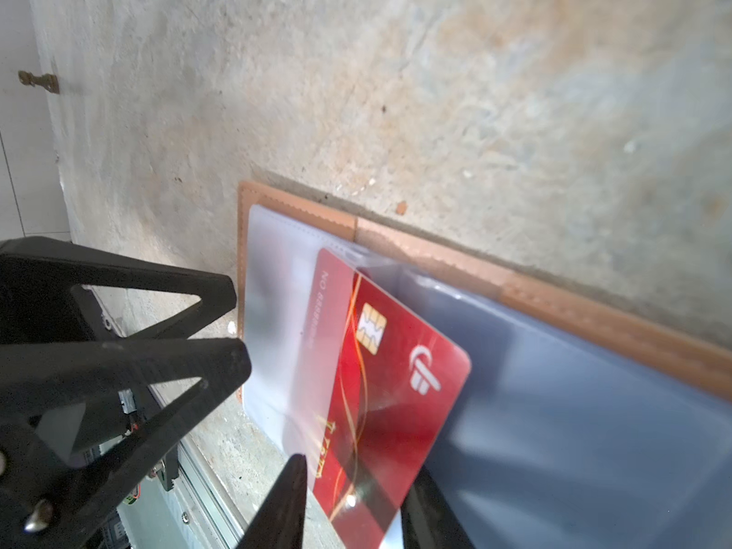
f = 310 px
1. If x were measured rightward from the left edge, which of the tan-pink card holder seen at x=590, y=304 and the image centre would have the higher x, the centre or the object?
the object
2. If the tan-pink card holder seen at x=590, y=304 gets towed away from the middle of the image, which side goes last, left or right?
left
